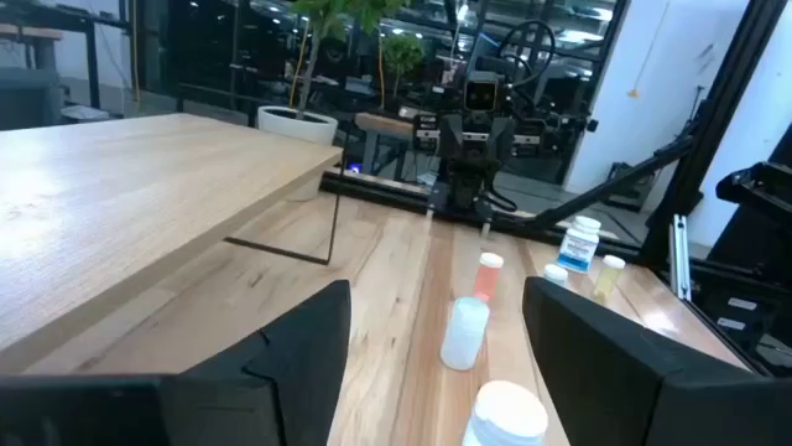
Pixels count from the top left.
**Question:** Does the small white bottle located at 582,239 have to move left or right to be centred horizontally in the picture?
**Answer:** Left.

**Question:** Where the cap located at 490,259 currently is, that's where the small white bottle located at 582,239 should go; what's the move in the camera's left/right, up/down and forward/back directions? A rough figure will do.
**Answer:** 18 centimetres left, 2 centimetres down, 16 centimetres back.

